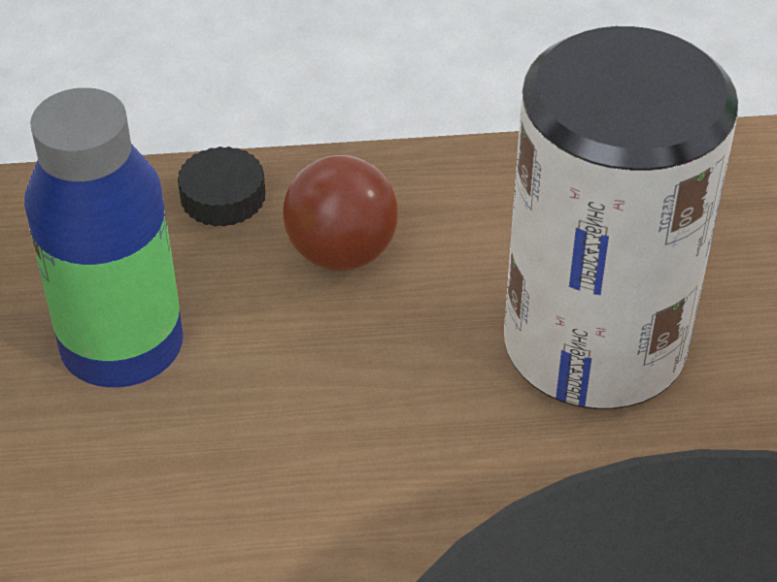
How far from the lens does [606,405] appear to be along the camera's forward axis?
1.812 feet

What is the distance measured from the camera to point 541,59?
0.498 metres

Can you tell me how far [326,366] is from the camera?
573 mm

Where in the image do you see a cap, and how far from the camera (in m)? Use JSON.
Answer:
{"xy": [221, 186], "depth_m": 0.619}

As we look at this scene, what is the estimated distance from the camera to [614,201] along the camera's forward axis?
0.481 metres

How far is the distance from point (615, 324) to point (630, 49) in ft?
0.291

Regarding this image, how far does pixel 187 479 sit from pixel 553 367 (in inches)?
5.10

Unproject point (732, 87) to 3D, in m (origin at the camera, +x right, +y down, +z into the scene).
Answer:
(0.106, -0.063, 0.492)

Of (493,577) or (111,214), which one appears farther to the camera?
(111,214)

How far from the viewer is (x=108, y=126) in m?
0.500

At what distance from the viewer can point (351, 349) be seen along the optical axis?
1.896 feet

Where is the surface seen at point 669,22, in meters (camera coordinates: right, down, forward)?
(0.317, -0.303, 1.805)

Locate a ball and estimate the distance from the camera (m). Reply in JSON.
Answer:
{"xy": [340, 212], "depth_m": 0.573}

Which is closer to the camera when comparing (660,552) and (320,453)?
(660,552)

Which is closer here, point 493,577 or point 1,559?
point 493,577

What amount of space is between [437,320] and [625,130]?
13.7 cm

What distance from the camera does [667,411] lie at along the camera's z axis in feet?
1.831

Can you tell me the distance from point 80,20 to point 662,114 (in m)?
1.422

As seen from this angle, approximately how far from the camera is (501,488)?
53.6 centimetres
